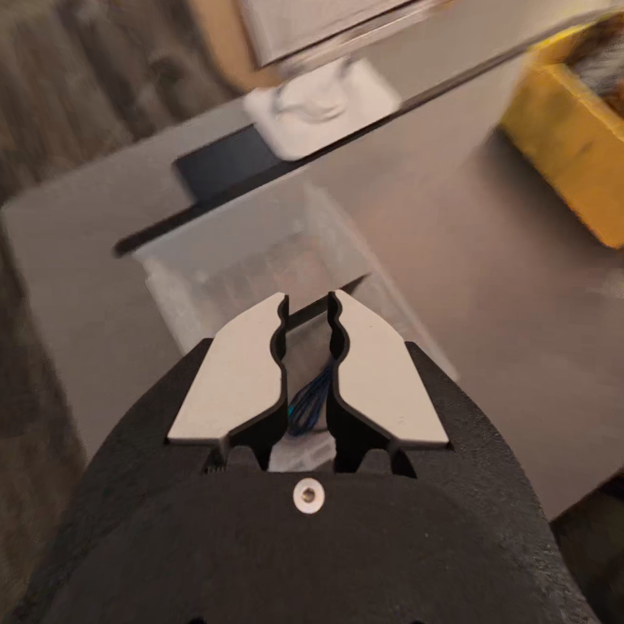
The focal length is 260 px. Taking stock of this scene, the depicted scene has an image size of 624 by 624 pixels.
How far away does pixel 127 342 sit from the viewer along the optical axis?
0.358m

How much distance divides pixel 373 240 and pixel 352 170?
0.418ft

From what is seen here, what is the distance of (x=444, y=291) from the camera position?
374 millimetres

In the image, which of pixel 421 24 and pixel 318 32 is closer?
pixel 318 32

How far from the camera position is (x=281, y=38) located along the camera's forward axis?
274 mm

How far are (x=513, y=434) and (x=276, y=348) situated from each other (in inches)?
15.07

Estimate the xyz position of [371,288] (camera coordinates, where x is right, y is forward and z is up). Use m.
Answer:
(0.086, 0.376, 0.034)

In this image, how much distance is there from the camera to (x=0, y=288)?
3.786ft

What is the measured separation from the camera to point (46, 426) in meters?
1.029

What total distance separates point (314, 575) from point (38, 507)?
1.536m

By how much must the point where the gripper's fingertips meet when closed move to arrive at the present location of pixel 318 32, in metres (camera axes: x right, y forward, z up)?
(0.008, 0.140, 0.295)

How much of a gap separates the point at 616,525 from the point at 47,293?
2.705 feet

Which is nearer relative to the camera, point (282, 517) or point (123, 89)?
point (282, 517)

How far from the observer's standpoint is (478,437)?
6.4cm

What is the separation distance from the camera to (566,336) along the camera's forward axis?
0.357 meters

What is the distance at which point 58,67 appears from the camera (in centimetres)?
145.0

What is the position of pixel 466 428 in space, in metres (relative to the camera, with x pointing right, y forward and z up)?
(0.039, 0.066, -0.029)

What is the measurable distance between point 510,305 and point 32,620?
0.463m

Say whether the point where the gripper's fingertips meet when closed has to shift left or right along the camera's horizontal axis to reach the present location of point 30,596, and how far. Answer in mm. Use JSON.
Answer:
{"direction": "left", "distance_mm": 43}

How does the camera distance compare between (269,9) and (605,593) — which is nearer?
(269,9)

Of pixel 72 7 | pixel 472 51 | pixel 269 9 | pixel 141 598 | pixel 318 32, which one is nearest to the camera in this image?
pixel 141 598

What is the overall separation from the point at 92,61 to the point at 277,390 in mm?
2318

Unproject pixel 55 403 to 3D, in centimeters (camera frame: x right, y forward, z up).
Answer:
(-102.4, 104.6, -36.6)

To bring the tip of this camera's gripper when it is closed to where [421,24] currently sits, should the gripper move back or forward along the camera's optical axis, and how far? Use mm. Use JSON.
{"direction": "forward", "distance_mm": 356}

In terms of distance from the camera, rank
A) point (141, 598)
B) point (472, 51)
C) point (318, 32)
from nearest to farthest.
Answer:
point (141, 598)
point (318, 32)
point (472, 51)

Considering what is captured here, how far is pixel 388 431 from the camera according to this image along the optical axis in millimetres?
65

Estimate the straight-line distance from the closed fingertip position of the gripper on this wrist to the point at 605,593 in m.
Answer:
0.484
